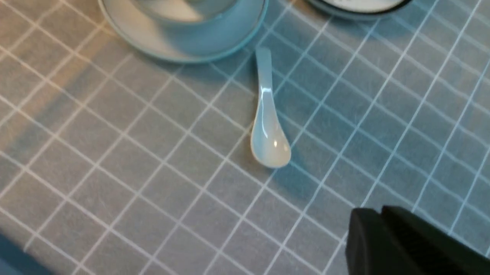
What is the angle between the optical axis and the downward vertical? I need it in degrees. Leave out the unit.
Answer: 18
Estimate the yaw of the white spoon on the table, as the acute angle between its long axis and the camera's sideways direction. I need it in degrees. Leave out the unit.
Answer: 88
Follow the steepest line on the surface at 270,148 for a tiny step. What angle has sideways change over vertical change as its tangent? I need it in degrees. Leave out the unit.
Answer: 58
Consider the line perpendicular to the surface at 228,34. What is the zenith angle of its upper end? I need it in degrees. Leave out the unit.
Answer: 6
